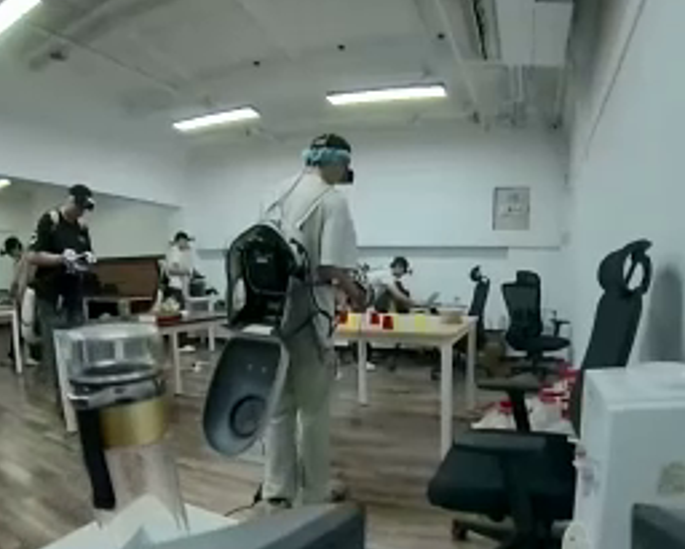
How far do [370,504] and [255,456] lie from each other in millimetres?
894

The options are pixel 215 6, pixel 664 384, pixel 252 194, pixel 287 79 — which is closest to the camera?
pixel 664 384

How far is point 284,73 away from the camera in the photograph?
15.312ft

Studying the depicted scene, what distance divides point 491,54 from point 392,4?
1.022m

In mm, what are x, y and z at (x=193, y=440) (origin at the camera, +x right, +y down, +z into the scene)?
(-1026, 1051, 2658)

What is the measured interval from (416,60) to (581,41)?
1762 millimetres

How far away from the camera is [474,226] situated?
178.21 inches

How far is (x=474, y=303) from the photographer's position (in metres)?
4.021

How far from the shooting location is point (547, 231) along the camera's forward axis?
417.2 centimetres

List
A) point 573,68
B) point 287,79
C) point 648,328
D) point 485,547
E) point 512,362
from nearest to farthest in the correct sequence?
point 648,328, point 485,547, point 573,68, point 512,362, point 287,79

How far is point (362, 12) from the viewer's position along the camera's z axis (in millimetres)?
3443

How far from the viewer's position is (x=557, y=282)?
162.24 inches

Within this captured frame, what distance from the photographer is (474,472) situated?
1.082 metres

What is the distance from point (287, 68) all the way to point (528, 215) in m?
3.208

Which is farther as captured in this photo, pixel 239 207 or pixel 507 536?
pixel 239 207

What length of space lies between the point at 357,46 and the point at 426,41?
72.3 centimetres

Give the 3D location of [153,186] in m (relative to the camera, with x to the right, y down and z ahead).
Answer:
(-2.682, -1.229, 5.894)

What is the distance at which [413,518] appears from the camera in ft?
5.222

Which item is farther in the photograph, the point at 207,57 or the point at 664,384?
the point at 207,57

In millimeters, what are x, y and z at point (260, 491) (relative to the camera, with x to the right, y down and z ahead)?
(-439, 1005, 1857)

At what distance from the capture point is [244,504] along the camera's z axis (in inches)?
72.00

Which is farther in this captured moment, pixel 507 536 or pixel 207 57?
pixel 207 57

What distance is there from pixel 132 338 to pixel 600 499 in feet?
2.223
